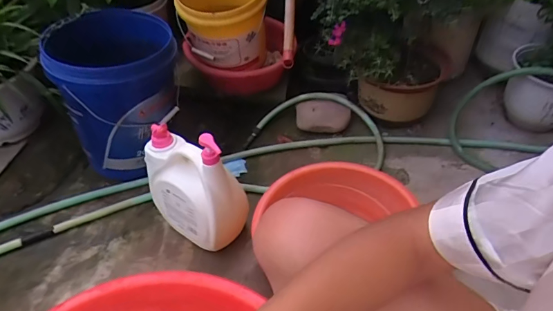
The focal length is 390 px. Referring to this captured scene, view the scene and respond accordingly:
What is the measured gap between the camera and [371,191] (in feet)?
3.001

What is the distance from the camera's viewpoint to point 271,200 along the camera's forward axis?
0.892m

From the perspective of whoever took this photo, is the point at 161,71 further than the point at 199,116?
No

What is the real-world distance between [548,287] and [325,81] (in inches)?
39.80

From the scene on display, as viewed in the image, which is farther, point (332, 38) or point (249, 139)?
point (249, 139)

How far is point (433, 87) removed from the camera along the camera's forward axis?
3.418 ft

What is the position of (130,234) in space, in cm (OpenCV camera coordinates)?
(-36.8, 20.0, 97.7)

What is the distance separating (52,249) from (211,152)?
0.516m

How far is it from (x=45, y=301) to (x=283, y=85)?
0.842 m

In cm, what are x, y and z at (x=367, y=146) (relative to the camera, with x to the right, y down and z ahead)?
(26.5, -2.7, 112.6)

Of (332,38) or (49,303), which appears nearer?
(49,303)

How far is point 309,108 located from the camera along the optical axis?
120.0 cm

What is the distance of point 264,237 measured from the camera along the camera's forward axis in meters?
0.386

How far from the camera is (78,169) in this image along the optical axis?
3.693 ft

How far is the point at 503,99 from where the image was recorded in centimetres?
116.9

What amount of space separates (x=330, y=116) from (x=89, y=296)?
79.6 centimetres

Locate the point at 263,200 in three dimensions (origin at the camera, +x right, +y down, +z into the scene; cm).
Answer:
(-3.1, 10.4, 88.6)

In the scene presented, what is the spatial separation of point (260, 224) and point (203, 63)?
906mm

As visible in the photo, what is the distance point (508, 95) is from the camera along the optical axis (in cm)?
110.3

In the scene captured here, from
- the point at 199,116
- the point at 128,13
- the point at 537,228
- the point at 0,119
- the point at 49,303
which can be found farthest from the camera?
the point at 199,116

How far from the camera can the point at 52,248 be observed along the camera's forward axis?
938 mm

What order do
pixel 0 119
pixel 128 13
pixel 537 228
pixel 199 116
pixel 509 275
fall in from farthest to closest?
pixel 199 116 > pixel 0 119 > pixel 128 13 > pixel 509 275 > pixel 537 228

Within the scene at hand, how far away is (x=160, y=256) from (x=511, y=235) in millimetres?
813
